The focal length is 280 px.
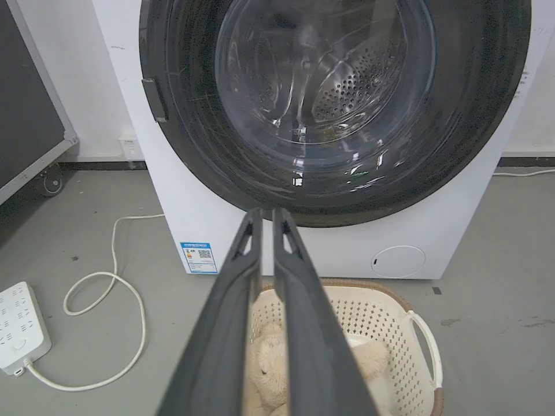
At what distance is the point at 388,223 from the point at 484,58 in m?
0.310

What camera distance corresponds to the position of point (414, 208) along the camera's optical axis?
1.730 feet

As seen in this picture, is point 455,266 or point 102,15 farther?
point 455,266

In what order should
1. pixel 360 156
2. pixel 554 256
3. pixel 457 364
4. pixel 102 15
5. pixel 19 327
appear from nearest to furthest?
pixel 102 15 → pixel 360 156 → pixel 457 364 → pixel 19 327 → pixel 554 256

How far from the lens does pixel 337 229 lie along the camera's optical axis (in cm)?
57.5

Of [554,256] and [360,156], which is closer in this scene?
[360,156]

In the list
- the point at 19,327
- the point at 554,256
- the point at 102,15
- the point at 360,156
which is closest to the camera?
the point at 102,15

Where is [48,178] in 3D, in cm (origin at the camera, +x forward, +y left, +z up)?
(104.1, 87.1, 11.3)

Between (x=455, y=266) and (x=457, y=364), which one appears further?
(x=455, y=266)

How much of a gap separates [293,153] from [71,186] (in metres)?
1.062

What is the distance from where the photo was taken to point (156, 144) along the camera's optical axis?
47.8cm

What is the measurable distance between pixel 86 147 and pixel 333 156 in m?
1.105

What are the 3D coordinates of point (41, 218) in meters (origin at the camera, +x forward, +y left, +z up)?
(0.973, 0.840, -0.037)

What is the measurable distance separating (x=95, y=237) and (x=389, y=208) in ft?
2.836

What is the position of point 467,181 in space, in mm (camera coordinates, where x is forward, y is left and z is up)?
(484, -327, 45)

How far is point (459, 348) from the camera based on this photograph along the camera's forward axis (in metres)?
0.567

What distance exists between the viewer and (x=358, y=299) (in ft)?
1.751

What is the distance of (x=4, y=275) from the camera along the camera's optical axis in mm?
775

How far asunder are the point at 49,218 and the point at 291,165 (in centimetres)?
96.3

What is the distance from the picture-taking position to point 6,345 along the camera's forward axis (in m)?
0.583

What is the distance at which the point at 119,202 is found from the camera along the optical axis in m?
1.016

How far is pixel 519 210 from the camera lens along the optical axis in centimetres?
86.3

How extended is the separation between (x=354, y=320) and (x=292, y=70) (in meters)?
0.472
